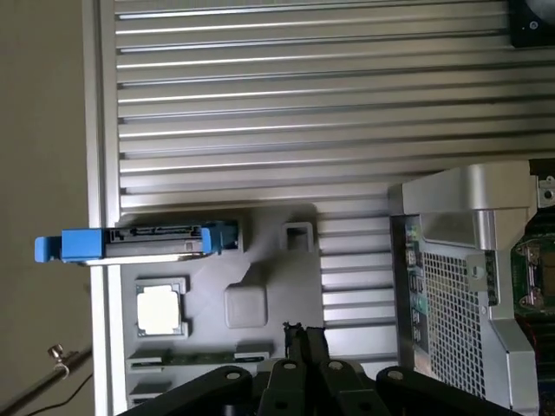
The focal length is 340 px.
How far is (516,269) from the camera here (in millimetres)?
358

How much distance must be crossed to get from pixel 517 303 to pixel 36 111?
1435 millimetres

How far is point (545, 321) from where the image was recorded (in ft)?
1.166

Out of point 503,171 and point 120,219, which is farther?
point 120,219

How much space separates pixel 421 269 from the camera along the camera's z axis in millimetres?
320

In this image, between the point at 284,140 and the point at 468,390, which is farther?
the point at 284,140

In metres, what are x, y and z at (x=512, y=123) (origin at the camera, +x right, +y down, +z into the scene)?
(0.267, -0.100, 0.382)

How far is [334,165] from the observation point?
377 mm

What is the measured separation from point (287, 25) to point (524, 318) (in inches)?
16.12

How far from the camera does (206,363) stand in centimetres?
33.8

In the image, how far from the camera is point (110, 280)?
375mm

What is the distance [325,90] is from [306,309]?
0.795 feet

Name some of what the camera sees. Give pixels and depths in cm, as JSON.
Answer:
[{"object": "computer case", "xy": [468, 287], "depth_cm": 23.9}]

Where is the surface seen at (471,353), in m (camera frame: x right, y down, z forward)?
(0.139, 0.101, 0.242)

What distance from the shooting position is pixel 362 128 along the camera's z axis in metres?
0.379

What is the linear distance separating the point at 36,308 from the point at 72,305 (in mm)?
127

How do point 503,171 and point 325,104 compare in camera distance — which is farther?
point 325,104

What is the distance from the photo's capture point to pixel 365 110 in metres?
0.380
